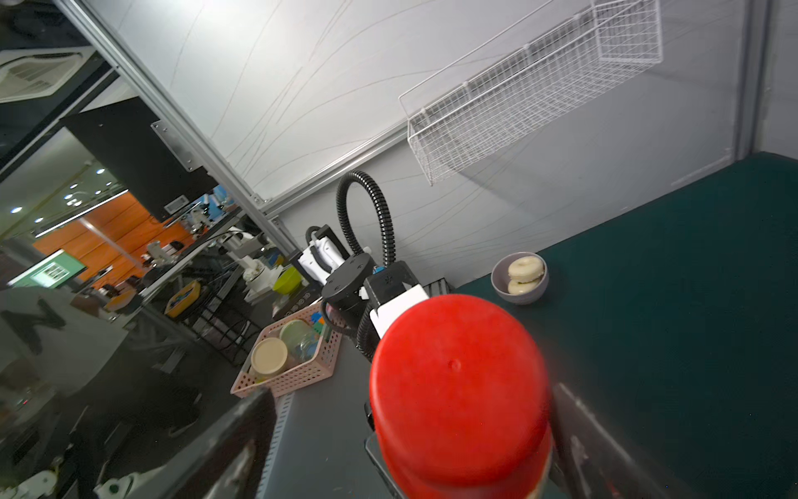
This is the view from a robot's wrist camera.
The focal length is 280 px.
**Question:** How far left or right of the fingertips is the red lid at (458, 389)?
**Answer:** 0.017 m to the right.

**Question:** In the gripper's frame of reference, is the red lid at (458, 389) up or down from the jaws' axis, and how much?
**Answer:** Looks like 0.002 m up.

